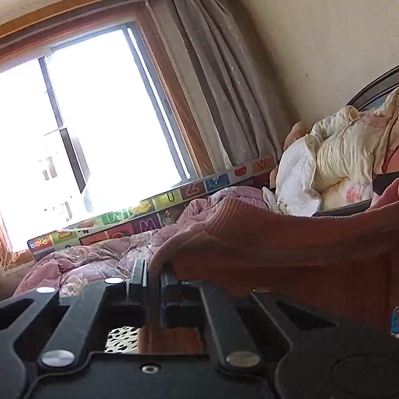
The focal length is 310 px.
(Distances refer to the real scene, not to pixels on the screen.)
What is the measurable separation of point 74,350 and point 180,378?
2.4cm

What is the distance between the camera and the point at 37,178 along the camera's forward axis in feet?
6.21

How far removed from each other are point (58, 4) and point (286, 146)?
183.6 cm

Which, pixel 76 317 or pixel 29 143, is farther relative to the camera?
pixel 29 143

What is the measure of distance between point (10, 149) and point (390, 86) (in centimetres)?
231.7

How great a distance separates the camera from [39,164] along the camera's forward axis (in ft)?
6.24

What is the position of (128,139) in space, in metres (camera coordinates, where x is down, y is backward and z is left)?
(-0.407, -2.054, 0.474)

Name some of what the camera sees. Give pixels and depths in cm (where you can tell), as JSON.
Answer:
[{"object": "pink ribbed garment", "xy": [297, 256], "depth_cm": 15.6}, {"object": "letter-print mat", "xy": [150, 214], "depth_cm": 193.5}, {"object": "window", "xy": [74, 142]}, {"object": "crumpled pink quilt", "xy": [104, 260], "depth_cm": 166.6}]

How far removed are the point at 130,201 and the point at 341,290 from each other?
1.92m

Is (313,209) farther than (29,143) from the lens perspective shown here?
No

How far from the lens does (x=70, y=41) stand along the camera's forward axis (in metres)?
1.97

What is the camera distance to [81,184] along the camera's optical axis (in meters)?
1.96

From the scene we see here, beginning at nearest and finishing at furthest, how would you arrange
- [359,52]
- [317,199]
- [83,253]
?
1. [317,199]
2. [359,52]
3. [83,253]

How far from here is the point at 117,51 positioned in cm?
206.3

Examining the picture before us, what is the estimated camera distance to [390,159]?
808mm

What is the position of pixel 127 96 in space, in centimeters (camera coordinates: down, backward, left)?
(-72.1, -206.6, 49.1)

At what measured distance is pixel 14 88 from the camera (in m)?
1.88

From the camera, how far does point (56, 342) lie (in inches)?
2.40
